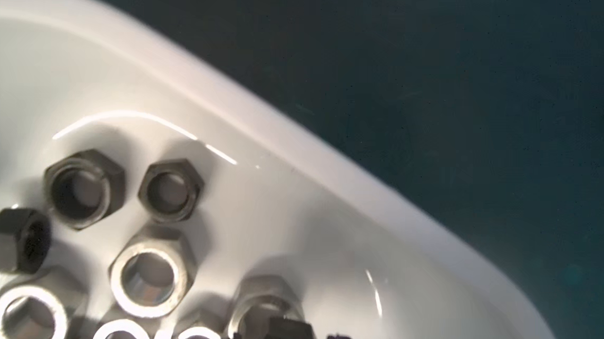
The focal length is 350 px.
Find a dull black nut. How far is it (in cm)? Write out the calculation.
Location: (173, 182)
Endpoints: (143, 179), (198, 200)
Size in pixels = √((198 − 143)² + (200 − 179)²) = 59 px
Real size ≈ 1.8 cm
Depth = focal length × real size ÷ size in pixels = 350 × 1.8 ÷ 59 = 10.7 cm
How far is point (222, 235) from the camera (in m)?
0.12
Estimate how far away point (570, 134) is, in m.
0.13
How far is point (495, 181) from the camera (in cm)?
12.8
